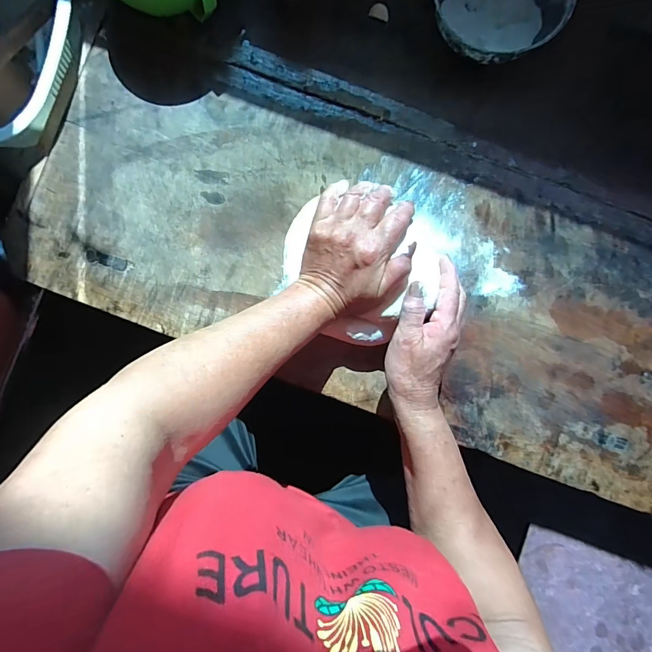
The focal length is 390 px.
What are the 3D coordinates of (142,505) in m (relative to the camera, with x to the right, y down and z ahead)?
(-0.093, 0.089, 0.200)

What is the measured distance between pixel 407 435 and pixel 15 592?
0.288 m

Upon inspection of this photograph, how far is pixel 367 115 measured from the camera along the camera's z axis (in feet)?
1.438

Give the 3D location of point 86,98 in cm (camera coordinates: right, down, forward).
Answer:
(-27.7, -26.3, 42.8)

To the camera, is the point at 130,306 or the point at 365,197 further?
the point at 130,306

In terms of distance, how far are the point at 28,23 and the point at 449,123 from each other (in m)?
0.506

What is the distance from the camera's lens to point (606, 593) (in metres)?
1.036

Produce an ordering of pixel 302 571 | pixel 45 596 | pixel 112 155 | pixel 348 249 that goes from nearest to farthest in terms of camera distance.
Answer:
pixel 45 596, pixel 302 571, pixel 348 249, pixel 112 155

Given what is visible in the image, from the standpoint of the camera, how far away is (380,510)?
1.646 ft

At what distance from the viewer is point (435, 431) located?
35.8cm

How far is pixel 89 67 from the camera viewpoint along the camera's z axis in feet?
1.405

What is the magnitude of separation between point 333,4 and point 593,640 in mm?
1423

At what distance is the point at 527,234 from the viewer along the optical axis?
444 mm

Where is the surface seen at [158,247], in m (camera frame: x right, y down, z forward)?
(-0.190, -0.090, 0.433)

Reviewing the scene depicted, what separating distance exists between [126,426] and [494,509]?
3.401 feet

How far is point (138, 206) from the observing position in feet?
1.415

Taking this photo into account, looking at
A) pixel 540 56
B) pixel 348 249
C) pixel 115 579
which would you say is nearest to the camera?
pixel 115 579

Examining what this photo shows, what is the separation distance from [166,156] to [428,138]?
30.0 centimetres

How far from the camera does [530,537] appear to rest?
40.02 inches

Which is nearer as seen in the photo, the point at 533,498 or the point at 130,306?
the point at 130,306

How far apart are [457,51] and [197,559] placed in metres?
0.513

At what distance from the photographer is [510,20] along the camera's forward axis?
0.434 m
